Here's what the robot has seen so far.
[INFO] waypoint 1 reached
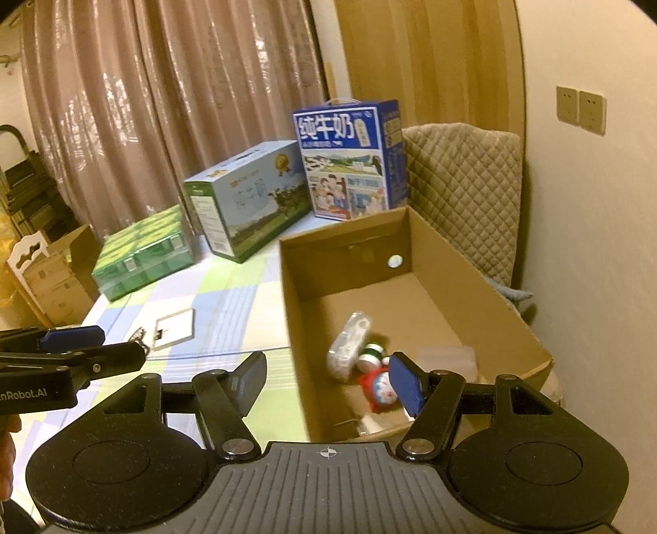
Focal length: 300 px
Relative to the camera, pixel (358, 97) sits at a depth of 63.6 centimetres.
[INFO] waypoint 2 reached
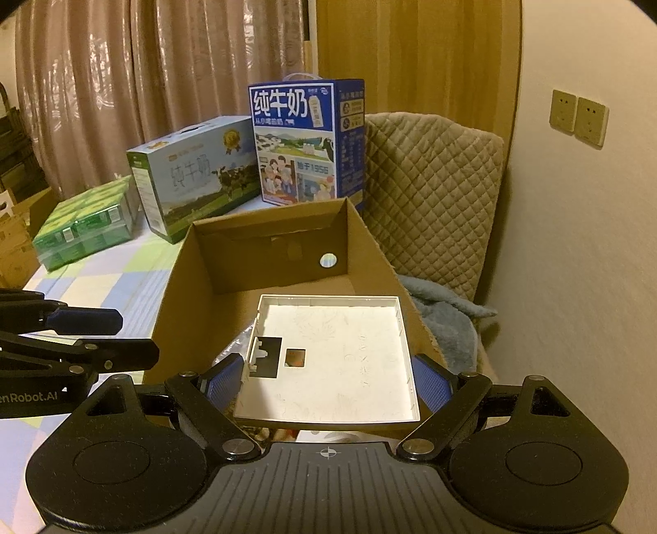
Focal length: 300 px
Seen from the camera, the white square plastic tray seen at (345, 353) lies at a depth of 15.2 centimetres.
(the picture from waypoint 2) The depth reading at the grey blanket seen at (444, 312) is 72.0 centimetres.
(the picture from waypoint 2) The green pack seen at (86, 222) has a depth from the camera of 52.6 centimetres.
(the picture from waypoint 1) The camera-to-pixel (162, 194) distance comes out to 157.4 centimetres.
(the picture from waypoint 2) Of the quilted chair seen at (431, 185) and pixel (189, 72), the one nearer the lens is the quilted chair seen at (431, 185).
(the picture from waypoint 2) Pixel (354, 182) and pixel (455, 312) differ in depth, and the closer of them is pixel (354, 182).
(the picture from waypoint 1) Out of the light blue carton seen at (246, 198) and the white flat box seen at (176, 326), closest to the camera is the white flat box.
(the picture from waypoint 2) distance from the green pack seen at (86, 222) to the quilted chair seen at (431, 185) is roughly 80.0 centimetres
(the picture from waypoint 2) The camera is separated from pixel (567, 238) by 51.1 centimetres.
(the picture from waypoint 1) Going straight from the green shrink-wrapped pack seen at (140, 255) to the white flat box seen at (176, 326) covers 23.5 centimetres.
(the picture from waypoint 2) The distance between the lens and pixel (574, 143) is 42.9 centimetres.
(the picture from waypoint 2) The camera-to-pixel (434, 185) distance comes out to 66.3 centimetres.
